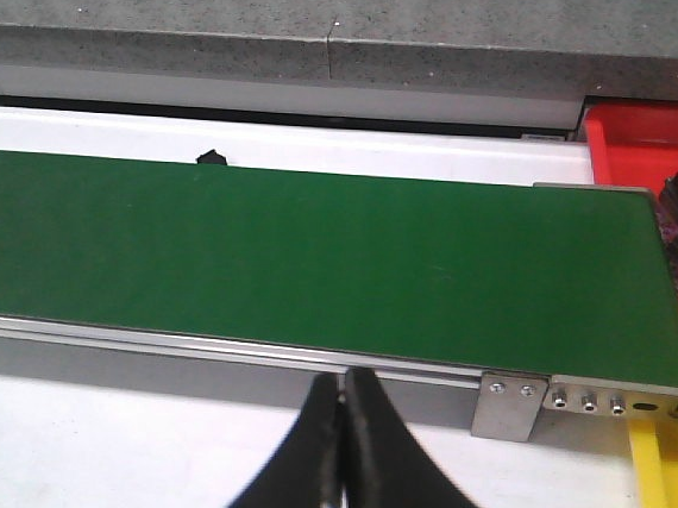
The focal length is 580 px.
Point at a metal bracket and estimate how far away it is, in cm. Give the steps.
Position in the image: (508, 406)
Edges: (478, 401), (538, 412)
Size in pixels = √((538 − 478)² + (412 − 401)²) = 61 px
Real size ≈ 3.2 cm
Distance = focal length × real size / size in pixels = 580 × 3.2 / 61 = 30.4 cm
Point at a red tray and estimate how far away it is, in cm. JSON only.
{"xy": [638, 139], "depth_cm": 52.4}
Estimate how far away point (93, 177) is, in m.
0.430
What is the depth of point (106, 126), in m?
0.598
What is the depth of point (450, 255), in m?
0.362
